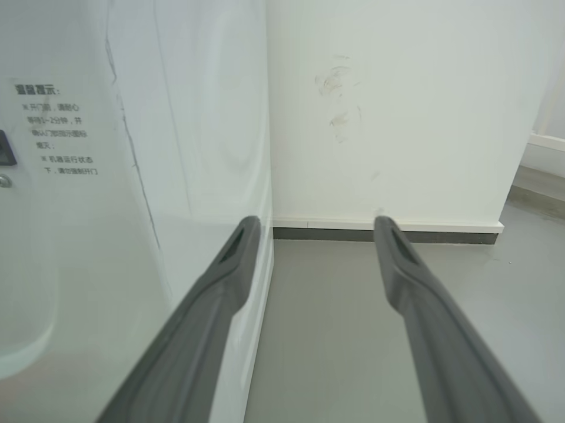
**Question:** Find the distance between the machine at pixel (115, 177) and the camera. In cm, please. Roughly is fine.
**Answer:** Along the camera's viewing axis, the machine at pixel (115, 177) is 16 cm out.

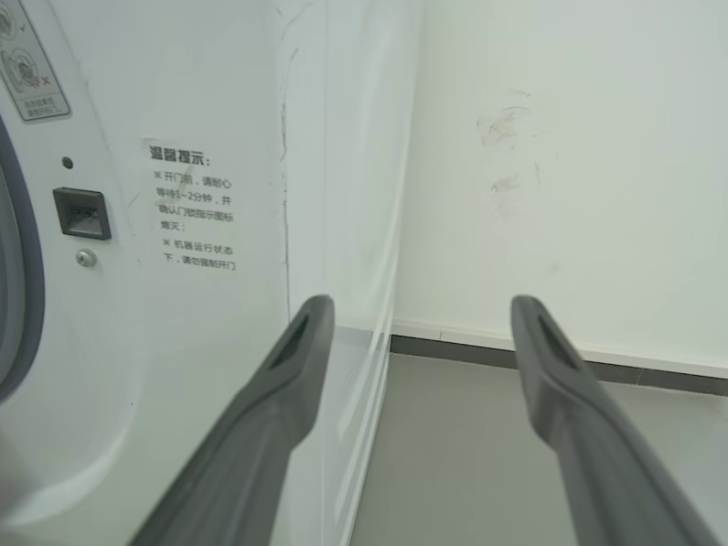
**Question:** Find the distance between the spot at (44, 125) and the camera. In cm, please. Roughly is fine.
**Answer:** Along the camera's viewing axis, the spot at (44, 125) is 20 cm out.

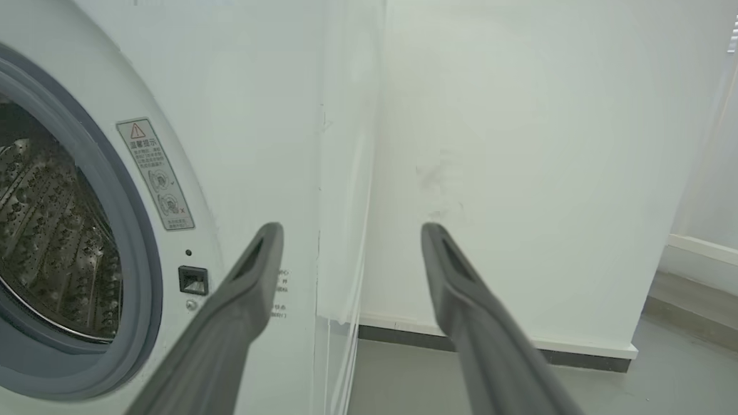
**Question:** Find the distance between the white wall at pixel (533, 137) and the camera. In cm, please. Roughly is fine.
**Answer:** Along the camera's viewing axis, the white wall at pixel (533, 137) is 79 cm out.

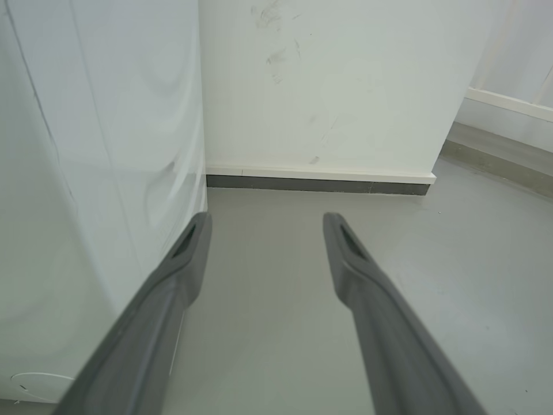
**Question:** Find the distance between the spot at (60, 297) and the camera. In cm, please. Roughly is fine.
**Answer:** Along the camera's viewing axis, the spot at (60, 297) is 21 cm out.

